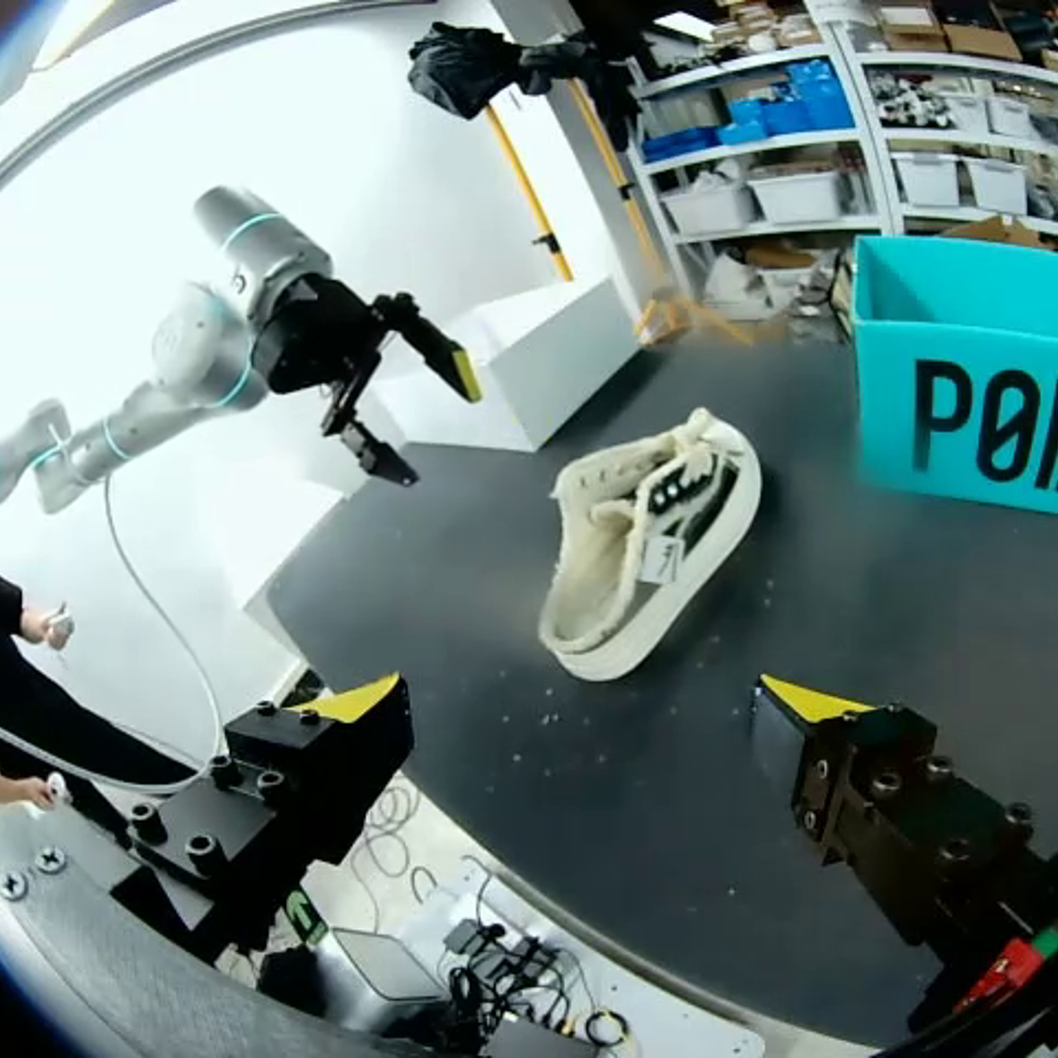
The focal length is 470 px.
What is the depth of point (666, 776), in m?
0.257
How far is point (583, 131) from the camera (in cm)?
171.7
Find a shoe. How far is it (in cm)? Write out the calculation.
Location: (657, 508)
Edge pixels: (561, 475), (699, 588)
Size in the image = sqrt((699 - 561)**2 + (588 - 475)**2) = 178 px
True size ~ 13.5 cm
Depth = focal length * true size / size in the image = 470 * 13.5 / 178 = 35.6 cm
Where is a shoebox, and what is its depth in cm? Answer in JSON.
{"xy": [545, 347], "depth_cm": 59.2}
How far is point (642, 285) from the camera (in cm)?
226.1
